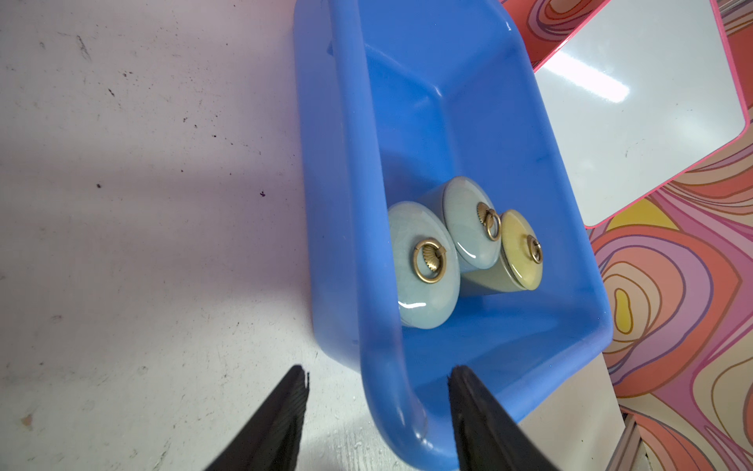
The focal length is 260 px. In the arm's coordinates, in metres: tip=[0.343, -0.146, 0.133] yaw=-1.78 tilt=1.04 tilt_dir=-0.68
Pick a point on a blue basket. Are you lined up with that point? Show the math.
Blue basket: pixel (422, 106)
Going straight down, the gripper lands at: (378, 380)
Offset right in the picture ≈ 0.164 m
Offset up in the picture ≈ 0.322 m
Picture right, in the arm's axes = (cos(yaw), sin(yaw)) = (cos(-1.78), sin(-1.78)) = (-0.208, -0.978)
Picture up, in the arm's axes = (-sin(yaw), cos(yaw)) = (0.978, -0.208)
Move = offset right × picture right + offset up × picture up = 0.164 × (-0.208, -0.978) + 0.322 × (0.978, -0.208) = (0.281, -0.227) m
Target = tip + move = (0.343, -0.146) + (0.281, -0.227) = (0.624, -0.373) m
Length of the move = √(0.281² + (-0.227)²) = 0.361 m
Lined up (within 0.02 m)? 0.361 ≥ 0.02, so no
